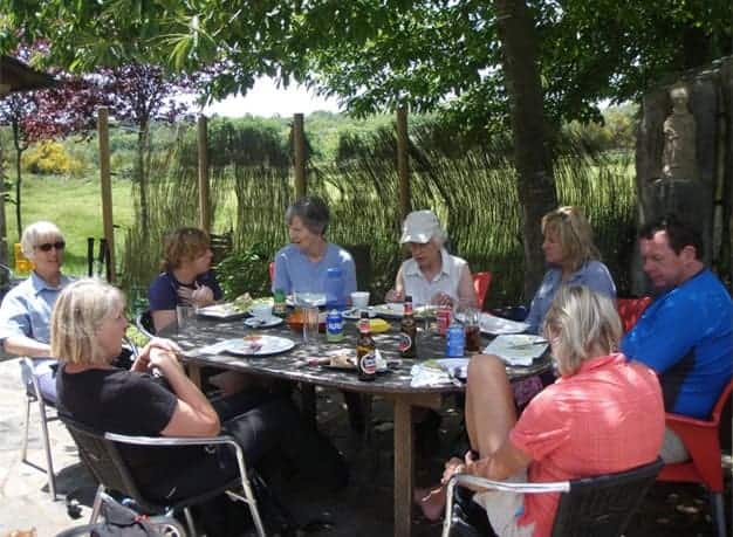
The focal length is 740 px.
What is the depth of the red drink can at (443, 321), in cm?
347.3
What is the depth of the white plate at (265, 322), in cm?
380.1
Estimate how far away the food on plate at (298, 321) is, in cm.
360.4
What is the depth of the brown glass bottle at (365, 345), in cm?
281.8
